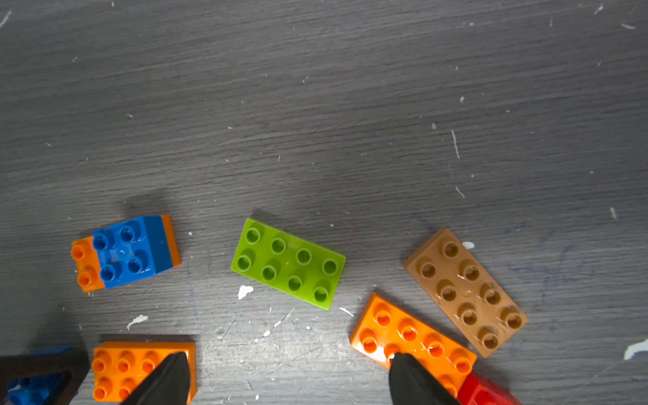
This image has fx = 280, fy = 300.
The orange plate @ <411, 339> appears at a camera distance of 159 mm.
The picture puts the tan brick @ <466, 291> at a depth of 161 mm.
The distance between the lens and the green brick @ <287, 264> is 161 mm.
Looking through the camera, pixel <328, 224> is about 171 mm away.
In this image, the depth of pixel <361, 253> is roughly 171 mm.
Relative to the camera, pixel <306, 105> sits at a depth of 171 mm.
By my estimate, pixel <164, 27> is 172 mm from the camera.
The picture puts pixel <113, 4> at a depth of 173 mm.
